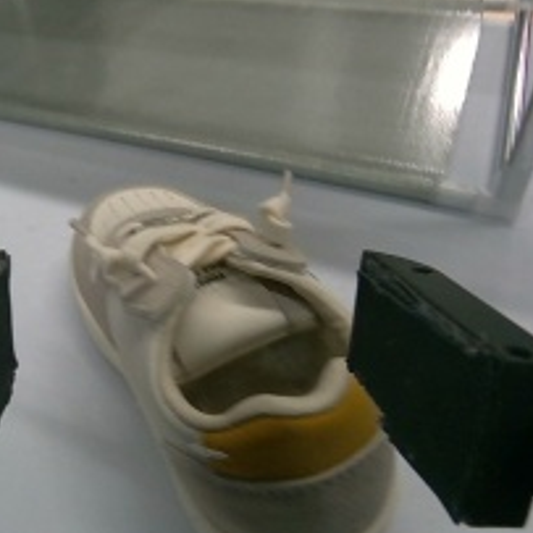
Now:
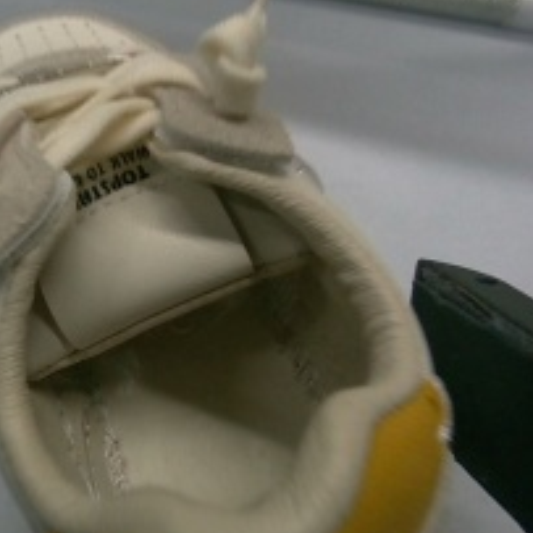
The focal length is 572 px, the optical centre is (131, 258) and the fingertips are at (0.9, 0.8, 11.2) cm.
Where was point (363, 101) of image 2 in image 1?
[344, 246]
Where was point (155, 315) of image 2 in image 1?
[233, 352]
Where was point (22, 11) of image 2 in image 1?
[113, 182]
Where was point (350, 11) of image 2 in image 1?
[331, 189]
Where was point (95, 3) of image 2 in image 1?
[158, 178]
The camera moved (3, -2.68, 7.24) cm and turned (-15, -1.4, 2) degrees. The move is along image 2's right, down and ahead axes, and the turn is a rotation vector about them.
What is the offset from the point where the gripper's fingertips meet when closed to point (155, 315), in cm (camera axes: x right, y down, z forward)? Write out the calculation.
In image 1: (233, 352)
Lens distortion: small
Corrected for the turn = (233, 352) rotated by (15, 1.4, -2) degrees = (247, 197)
Disparity in y = 197 − 315 = -118 px
Pixels from centre = 197 − 258 = -61 px
Depth = (focal length × move down − pixels from centre × move ahead) / disparity = (572 × (-2.68) − (-61) × 7.24) / (-118) = (-1532.96 − (-441.64)) / (-118) = -1091.32 / (-118) = 9.2 cm
Right of the camera = (x − centre x) × depth / focal length = (155 − 131) × 9.2 / 572 = 0.4 cm
Down from the camera = (y − centre y) × depth / focal length = (315 − 258) × 9.2 / 572 = 0.9 cm
Offset = (right, down, depth) − fingertips = (0.4, 0.9, 9.2) − (0.9, 0.8, 11.2) = (-0.5, 0.1, -2.0) cm
Between the fingers? yes
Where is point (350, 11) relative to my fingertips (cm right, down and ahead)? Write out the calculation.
In image 1: (331, 189)
Lens distortion: small
Corrected for the turn = (331, 189) rotated by (15, 1.4, -2) degrees = (356, 19)
Disparity in y = 19 − 11 = 8 px, too small to triangulate
Depth by eye ≈ 19.2 cm
Right of the camera = (x − centre x) × depth / focal length = (350 − 131) × 19.2 / 572 = 7.4 cm
Down from the camera = (y − centre y) × depth / focal length = (11 − 258) × 19.2 / 572 = -8.3 cm
Offset = (right, down, depth) − fingertips = (7.4, -8.3, 19.2) − (0.9, 0.8, 11.2) = (6.5, -9.1, 8.0) cm
Between the fingers? no
